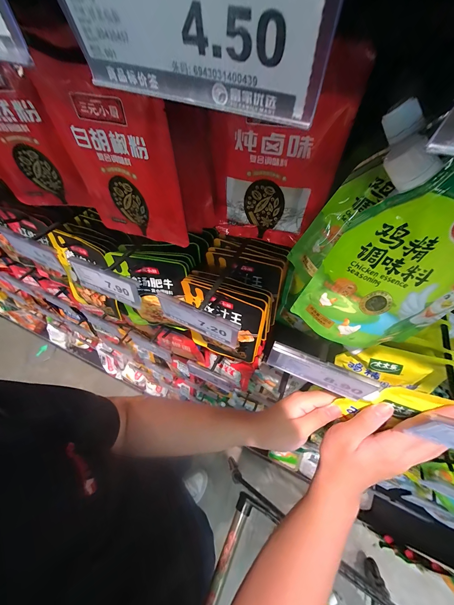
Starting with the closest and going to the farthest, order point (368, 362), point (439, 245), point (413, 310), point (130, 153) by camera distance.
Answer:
point (439, 245)
point (413, 310)
point (130, 153)
point (368, 362)

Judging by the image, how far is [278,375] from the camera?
1.682 ft

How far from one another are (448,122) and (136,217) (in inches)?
10.30

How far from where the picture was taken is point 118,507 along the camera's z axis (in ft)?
0.88

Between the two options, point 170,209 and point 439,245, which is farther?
point 170,209

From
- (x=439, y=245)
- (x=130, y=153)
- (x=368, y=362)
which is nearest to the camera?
(x=439, y=245)

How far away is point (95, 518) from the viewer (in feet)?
0.76

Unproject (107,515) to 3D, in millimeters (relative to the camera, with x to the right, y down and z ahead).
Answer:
(-128, 229, 246)

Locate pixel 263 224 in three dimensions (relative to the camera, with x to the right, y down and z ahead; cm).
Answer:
(4.3, -9.0, 26.6)

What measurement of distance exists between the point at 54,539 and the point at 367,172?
40.8 centimetres

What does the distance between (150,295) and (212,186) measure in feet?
0.71

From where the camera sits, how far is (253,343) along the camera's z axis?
373 millimetres

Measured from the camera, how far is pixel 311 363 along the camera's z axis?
0.23 metres

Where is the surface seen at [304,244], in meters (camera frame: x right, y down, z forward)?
(0.081, -0.060, 0.240)

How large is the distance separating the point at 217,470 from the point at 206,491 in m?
0.11

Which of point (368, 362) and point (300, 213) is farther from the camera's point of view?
point (368, 362)

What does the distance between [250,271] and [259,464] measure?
4.190 ft

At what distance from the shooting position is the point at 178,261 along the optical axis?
1.119 ft

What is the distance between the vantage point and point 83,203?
306 mm

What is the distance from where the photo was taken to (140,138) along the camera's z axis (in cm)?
18.6

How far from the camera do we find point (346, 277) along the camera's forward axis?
0.579 feet

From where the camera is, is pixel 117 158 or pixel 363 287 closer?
pixel 363 287

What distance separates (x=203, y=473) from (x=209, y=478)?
0.04 m
